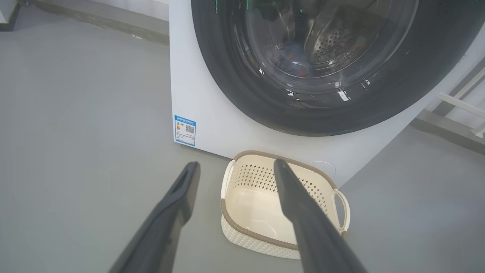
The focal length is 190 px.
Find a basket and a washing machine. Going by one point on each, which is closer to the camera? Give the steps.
Basket: at (256, 226), depth ≈ 48.0 cm
Washing machine: at (307, 76), depth ≈ 40.8 cm
Depths: 40.8 < 48.0
Answer: washing machine
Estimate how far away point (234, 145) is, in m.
0.560
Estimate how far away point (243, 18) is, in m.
0.354
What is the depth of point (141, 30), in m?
1.091
